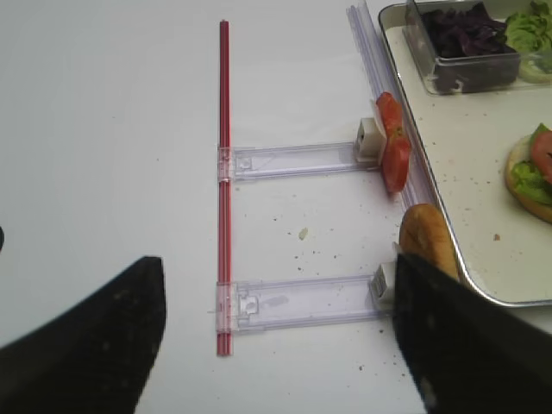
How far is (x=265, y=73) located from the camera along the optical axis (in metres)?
0.480

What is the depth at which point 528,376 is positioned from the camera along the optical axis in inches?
2.40

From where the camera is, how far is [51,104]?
1.519ft

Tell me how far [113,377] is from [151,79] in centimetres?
43.9

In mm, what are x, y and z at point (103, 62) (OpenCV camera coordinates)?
(-204, -146, 499)

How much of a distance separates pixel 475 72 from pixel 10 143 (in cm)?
47.9

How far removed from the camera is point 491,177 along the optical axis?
39.1cm

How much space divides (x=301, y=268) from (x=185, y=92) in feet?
0.792

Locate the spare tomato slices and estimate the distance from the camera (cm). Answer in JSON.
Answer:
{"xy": [392, 147], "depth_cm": 35.7}

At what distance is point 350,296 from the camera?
1.099ft

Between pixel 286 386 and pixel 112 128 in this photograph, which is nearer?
pixel 286 386

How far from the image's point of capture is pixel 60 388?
0.215ft

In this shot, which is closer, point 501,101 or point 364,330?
point 364,330

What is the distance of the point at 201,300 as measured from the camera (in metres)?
0.337

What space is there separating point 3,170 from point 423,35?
1.477 ft

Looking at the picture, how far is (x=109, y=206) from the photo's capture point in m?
0.388

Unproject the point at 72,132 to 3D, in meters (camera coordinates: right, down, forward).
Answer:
(-0.211, -0.057, 0.440)

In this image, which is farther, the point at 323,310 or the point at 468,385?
the point at 323,310
